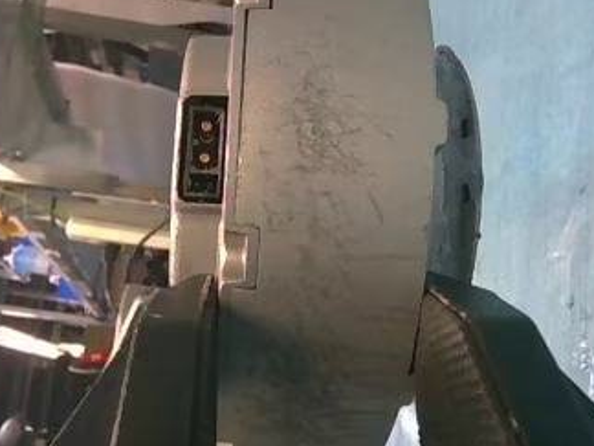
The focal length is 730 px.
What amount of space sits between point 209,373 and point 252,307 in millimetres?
15

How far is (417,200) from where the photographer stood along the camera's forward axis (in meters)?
0.092

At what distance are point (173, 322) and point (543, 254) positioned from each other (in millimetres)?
228

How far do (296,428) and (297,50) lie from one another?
52 mm

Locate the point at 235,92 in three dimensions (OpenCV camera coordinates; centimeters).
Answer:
(-0.8, -1.7, 9.3)

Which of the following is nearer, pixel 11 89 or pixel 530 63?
pixel 530 63

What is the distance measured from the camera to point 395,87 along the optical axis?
95 millimetres

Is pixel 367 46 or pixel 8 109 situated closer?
pixel 367 46

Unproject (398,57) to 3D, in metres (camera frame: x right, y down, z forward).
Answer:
(0.013, -0.022, 0.097)

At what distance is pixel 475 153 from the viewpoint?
0.121 m

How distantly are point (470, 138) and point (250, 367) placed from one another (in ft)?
0.174

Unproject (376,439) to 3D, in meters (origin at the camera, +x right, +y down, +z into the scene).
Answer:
(0.011, 0.031, 0.104)

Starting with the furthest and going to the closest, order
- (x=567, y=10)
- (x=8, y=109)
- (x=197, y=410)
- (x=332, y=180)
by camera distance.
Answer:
1. (x=8, y=109)
2. (x=567, y=10)
3. (x=332, y=180)
4. (x=197, y=410)

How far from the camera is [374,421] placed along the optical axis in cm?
10.2

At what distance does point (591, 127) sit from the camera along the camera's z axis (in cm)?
26.4

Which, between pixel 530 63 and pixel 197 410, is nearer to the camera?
pixel 197 410

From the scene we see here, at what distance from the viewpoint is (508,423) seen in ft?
0.225

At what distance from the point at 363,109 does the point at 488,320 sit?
30 mm

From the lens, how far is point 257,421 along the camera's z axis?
10.1 centimetres

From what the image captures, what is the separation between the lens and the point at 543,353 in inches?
3.04

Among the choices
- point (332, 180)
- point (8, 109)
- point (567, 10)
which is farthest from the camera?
point (8, 109)

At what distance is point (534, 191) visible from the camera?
29.6 centimetres
